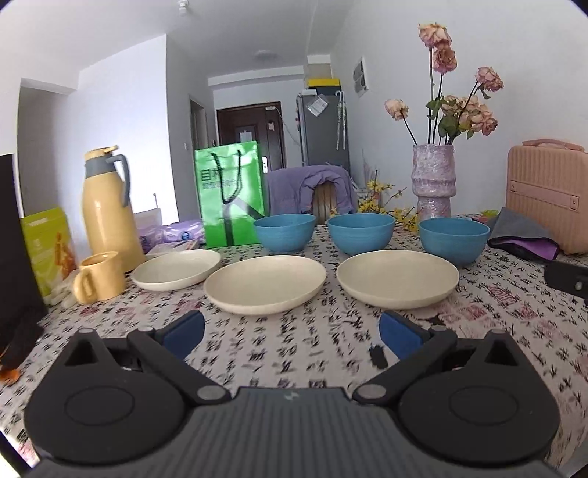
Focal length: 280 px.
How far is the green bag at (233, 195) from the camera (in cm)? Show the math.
Real span ≈ 17.8 cm
Edges: (199, 201), (264, 190)
Apparent span = √((264 - 199)² + (201 - 190)²) = 66 px
Depth = focal length × real span / apparent span = 280 × 17.8 / 66 = 75.5 cm
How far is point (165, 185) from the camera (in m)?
2.717
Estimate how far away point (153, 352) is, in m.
0.073
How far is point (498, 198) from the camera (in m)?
0.793
